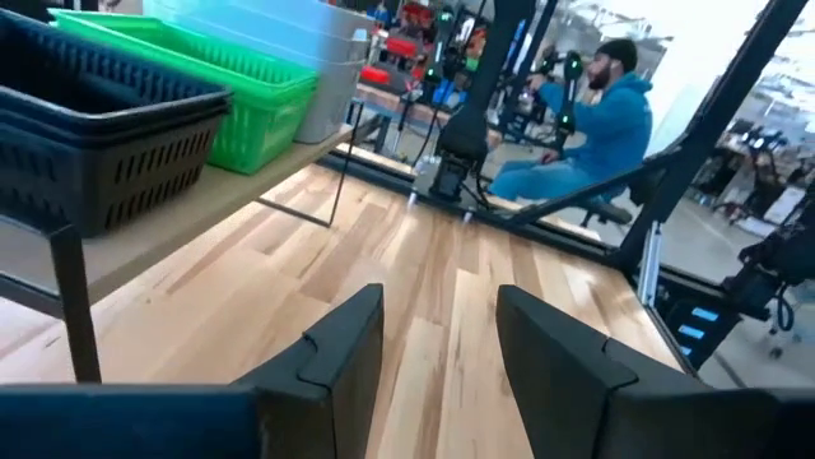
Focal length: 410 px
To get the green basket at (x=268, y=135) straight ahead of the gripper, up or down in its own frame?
up
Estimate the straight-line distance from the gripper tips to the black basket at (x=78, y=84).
285 millimetres
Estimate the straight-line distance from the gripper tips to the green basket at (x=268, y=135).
234 millimetres
